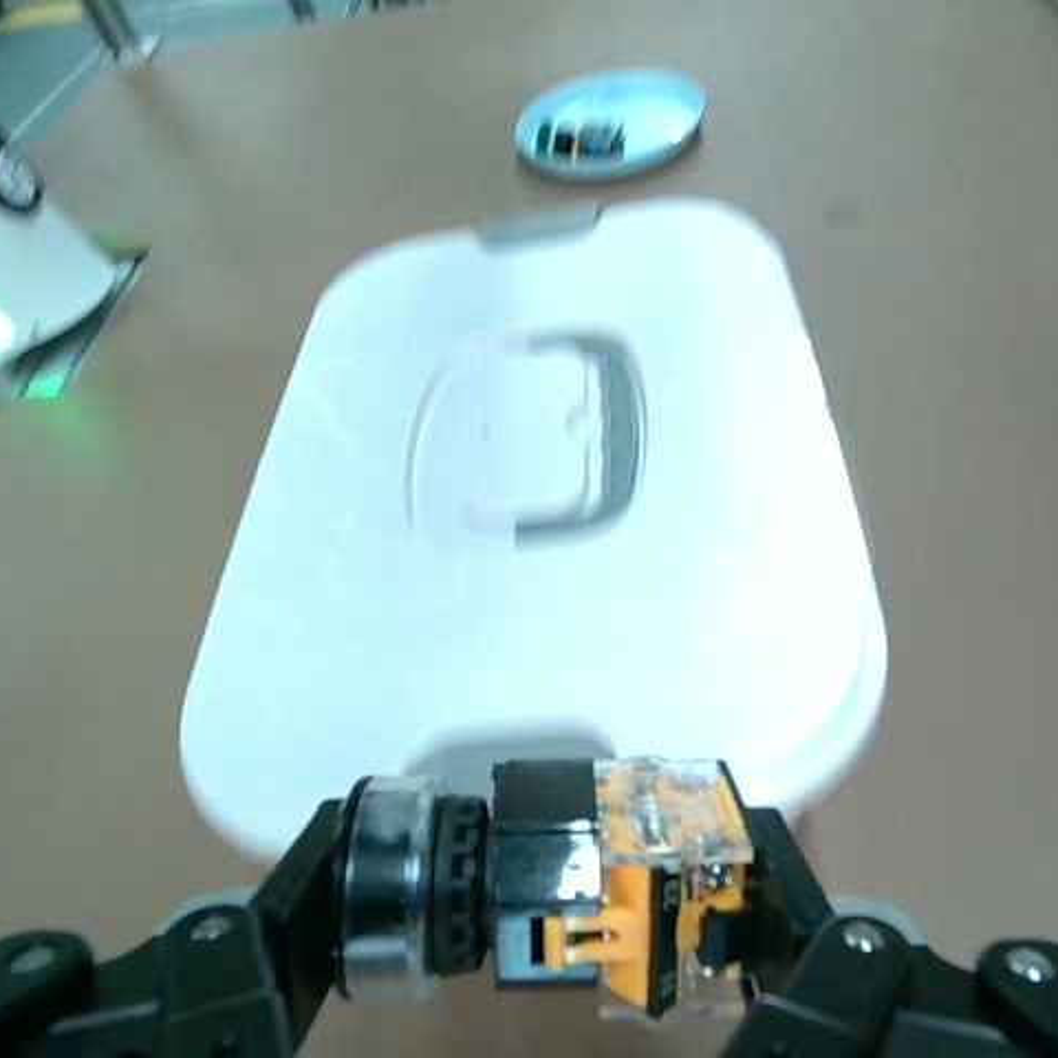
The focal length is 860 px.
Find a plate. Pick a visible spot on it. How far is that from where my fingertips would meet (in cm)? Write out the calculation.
Where the fingertips would meet: at (559, 843), depth ≈ 16.4 cm
Plate: at (618, 122), depth ≈ 83.2 cm
Ahead = object depth − fingertip depth = 83.2 − 16.4 = 66.8 cm
Right of the fingertips ≈ 1.3 cm
Down from the fingertips ≈ -46.2 cm
Distance = √(ahead² + right² + down²) = √(66.8² + 1.3² + (-46.2)²) = 81.2 cm
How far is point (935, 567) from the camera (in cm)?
46.8
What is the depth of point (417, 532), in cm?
30.4
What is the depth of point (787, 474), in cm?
30.0
